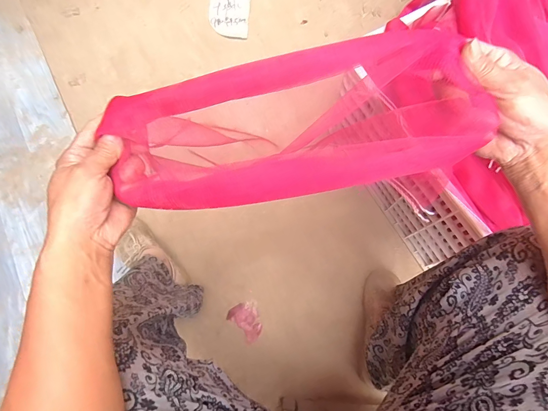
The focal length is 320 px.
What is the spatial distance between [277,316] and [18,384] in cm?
57.0

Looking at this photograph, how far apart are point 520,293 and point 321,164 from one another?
26.7cm

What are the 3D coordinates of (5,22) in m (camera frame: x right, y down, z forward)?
(-0.844, -0.578, 1.004)

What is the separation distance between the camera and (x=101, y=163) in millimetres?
285

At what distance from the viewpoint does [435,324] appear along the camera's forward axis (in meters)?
0.441

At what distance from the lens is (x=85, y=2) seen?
40.74 inches

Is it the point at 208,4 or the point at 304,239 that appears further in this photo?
the point at 208,4

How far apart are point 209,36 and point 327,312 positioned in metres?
0.877

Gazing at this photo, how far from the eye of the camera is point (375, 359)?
62.6 cm

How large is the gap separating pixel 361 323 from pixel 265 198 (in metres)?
0.561

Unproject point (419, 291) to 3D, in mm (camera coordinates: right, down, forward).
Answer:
(222, 131, 488)

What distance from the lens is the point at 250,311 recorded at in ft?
2.520

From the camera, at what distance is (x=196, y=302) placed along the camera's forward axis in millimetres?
628

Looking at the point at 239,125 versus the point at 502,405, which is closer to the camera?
the point at 502,405

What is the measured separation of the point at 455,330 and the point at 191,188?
1.195ft

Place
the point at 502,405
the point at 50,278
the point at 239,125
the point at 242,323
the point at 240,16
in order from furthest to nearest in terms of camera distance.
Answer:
1. the point at 240,16
2. the point at 239,125
3. the point at 242,323
4. the point at 502,405
5. the point at 50,278

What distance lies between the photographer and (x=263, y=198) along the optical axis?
0.292m

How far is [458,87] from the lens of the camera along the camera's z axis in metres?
0.265

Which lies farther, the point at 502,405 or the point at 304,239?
the point at 304,239

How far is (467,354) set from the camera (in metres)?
0.378

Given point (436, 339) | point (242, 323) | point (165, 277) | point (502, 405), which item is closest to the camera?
point (502, 405)

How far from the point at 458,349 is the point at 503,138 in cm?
25.8

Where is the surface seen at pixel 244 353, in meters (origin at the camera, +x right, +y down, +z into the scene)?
(-0.069, 0.344, 0.744)
